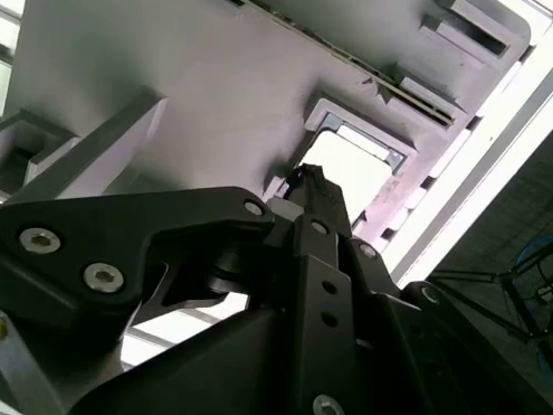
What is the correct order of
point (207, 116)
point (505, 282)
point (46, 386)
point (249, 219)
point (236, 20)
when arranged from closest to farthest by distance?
point (46, 386)
point (249, 219)
point (236, 20)
point (207, 116)
point (505, 282)

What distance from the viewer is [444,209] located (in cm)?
26.1

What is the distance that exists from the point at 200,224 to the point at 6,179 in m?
0.176

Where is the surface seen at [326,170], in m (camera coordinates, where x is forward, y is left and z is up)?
(0.228, -0.026, 0.019)

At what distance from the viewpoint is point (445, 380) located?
81 millimetres

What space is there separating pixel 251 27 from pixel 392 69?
7.1 cm

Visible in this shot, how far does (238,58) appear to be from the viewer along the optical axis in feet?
0.720

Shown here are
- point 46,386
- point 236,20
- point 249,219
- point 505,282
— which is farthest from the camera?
point 505,282

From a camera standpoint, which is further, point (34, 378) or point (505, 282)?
point (505, 282)

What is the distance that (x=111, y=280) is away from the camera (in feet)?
0.247

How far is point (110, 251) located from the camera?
8.1 centimetres

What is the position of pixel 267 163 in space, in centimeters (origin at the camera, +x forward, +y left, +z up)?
(24.6, 0.5, 2.4)

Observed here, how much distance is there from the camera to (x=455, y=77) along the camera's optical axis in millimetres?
217

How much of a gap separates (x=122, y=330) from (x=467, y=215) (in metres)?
0.232

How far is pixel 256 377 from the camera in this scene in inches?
2.91

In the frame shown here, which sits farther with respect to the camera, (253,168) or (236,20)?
(253,168)

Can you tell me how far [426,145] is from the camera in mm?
234

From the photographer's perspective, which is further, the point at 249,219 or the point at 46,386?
the point at 249,219

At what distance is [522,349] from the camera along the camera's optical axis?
55.73 inches

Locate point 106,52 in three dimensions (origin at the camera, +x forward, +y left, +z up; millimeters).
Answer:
(222, 84, 77)

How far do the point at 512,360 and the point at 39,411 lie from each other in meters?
1.675

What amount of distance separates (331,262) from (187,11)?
0.155m
